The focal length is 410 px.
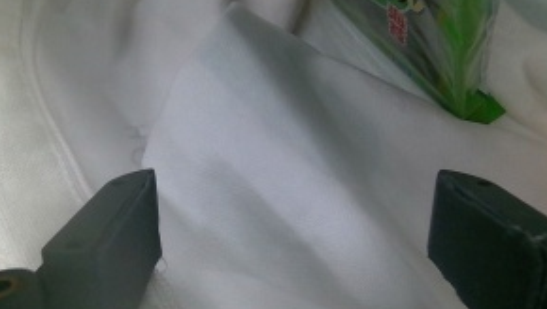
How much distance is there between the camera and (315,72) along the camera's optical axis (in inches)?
7.03

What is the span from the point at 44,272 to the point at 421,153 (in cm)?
13.8

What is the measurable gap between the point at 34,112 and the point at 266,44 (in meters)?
0.087

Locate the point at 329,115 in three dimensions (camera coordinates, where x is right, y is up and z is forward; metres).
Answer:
(0.022, 0.015, 0.162)

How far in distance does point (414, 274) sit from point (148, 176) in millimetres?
83

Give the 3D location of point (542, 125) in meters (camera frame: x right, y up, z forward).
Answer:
(0.104, 0.011, 0.162)

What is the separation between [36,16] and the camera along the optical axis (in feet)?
0.534

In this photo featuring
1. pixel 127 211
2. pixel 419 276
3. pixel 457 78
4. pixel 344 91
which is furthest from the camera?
pixel 344 91

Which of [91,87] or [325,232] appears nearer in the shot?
[325,232]

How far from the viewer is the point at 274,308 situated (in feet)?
0.390

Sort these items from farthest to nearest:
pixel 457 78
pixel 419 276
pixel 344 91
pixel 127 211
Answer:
pixel 344 91 > pixel 457 78 > pixel 419 276 > pixel 127 211

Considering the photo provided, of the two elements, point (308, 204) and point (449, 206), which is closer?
point (449, 206)

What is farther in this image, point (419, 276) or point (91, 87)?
point (91, 87)

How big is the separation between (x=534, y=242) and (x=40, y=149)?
125mm

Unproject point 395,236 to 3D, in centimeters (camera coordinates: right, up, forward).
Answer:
(3.8, -2.6, 13.0)

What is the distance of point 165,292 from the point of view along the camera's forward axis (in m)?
0.089

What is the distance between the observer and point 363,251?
4.88 inches

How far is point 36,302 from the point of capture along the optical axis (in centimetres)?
5.7

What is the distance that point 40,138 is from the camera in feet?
0.404

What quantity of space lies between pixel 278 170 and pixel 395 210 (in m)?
0.046

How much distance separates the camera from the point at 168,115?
14.6 centimetres

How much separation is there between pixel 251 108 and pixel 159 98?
6.0cm

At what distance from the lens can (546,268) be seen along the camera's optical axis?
0.067 m
